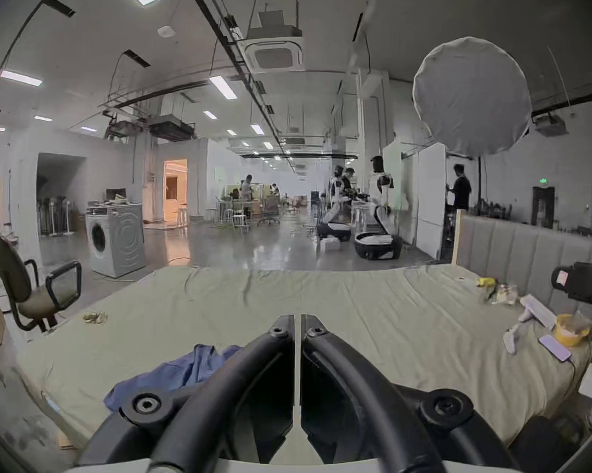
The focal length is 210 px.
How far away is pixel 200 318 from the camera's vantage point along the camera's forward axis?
69.7 cm

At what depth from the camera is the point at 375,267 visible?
2738mm

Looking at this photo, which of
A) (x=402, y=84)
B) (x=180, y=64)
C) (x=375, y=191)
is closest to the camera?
(x=375, y=191)

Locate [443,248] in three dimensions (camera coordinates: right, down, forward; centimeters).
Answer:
(220.4, 21.3, 272.6)

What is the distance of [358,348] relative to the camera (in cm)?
56.5

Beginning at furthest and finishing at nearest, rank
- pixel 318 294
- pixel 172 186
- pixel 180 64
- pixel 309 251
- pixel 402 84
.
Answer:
pixel 172 186
pixel 402 84
pixel 180 64
pixel 309 251
pixel 318 294

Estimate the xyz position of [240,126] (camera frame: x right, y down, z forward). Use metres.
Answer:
(-2.034, -3.986, 6.987)

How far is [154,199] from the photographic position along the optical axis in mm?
6530

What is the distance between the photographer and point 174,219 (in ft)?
21.883

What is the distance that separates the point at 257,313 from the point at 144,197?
749.6cm

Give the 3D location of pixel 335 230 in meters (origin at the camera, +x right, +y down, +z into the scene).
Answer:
(0.775, -0.111, 4.161)

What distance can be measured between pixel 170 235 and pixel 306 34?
6.180 m

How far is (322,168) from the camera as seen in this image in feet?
23.378

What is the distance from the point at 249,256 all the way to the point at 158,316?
270.4cm

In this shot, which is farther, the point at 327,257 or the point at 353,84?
the point at 353,84

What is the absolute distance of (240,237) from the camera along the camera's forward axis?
4816 mm

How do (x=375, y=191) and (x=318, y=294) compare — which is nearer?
(x=318, y=294)

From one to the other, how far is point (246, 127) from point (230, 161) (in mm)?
1384

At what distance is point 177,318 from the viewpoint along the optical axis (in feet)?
2.203

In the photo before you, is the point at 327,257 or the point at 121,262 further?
the point at 327,257

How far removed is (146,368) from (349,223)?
4459mm

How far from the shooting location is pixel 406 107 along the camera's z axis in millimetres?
5559

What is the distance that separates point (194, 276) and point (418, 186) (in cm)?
369.1
